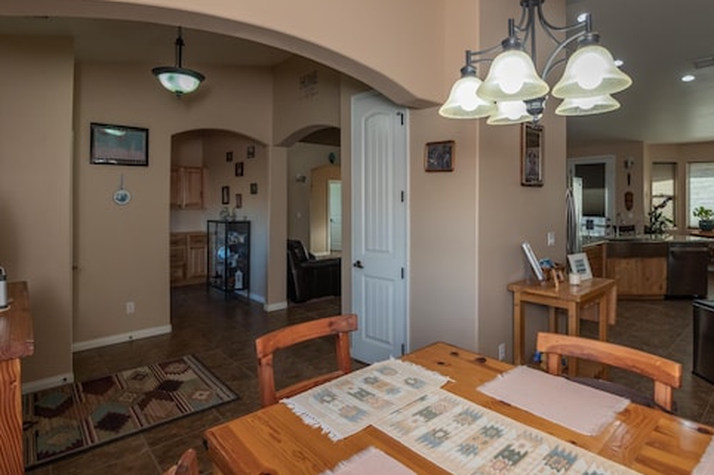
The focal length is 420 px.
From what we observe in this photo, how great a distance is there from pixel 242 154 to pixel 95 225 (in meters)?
2.88

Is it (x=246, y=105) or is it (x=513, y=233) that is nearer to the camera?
(x=513, y=233)

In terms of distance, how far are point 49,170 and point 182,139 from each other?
15.2 feet

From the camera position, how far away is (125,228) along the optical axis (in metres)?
4.70

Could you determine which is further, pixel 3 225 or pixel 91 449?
pixel 3 225

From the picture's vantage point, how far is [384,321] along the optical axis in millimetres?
3628

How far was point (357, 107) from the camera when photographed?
12.8 feet

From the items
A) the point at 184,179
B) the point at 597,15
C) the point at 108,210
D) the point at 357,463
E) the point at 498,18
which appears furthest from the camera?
the point at 184,179

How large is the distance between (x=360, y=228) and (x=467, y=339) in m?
1.42

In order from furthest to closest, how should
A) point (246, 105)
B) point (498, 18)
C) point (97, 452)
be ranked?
point (246, 105)
point (498, 18)
point (97, 452)

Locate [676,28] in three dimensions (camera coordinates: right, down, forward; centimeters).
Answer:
(315, -205, 398)

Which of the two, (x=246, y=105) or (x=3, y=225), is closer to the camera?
(x=3, y=225)

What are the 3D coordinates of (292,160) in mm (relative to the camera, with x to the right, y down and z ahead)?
(-1192, -1450, 8180)

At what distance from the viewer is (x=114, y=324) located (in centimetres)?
463

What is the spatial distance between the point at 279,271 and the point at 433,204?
11.1 feet

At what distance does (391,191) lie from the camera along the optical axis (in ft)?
11.6

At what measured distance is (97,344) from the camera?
450 cm

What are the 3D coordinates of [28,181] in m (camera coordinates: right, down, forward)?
(-2.49, -0.42, 3.44)

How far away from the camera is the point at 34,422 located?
291 cm

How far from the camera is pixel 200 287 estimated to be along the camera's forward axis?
7.70m

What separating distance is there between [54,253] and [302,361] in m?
2.19

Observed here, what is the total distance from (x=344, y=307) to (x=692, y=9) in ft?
13.7

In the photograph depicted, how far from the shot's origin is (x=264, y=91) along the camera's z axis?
18.6ft
